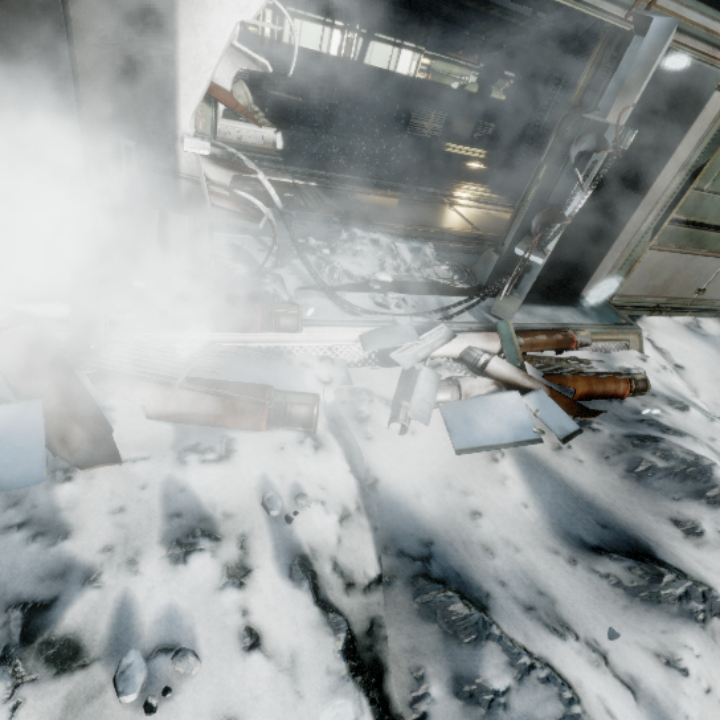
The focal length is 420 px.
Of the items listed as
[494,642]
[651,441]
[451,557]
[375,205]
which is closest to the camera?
[494,642]

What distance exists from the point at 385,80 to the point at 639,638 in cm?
1229

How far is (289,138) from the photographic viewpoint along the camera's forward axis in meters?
9.37

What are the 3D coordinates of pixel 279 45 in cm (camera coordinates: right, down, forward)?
(-186, -724, 985)

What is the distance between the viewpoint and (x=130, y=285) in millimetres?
3509

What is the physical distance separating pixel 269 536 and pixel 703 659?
2760 mm

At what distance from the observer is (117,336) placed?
3.26 metres

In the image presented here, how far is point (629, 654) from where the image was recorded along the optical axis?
2.59 m

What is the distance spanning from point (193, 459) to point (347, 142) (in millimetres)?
9286

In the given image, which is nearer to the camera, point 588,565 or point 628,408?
point 588,565

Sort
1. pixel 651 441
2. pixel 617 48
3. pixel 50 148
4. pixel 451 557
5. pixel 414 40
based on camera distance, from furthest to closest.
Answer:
pixel 414 40, pixel 617 48, pixel 651 441, pixel 50 148, pixel 451 557

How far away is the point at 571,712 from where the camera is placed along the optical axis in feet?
7.16

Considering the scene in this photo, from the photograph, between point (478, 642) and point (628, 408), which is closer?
point (478, 642)

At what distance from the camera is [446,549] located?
2920 mm

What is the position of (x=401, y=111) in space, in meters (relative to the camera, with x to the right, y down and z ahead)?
(1.12, -6.72, 11.64)

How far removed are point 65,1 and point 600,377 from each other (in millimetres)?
5100

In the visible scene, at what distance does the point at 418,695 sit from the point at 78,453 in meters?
2.38

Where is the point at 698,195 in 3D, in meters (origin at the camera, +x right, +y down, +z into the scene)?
(4.12, -2.00, 5.29)

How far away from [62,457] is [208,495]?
0.91 meters

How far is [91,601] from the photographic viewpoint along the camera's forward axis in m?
1.87

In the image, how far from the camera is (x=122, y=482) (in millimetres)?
2467

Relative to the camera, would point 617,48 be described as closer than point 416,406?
No

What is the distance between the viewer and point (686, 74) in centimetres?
432
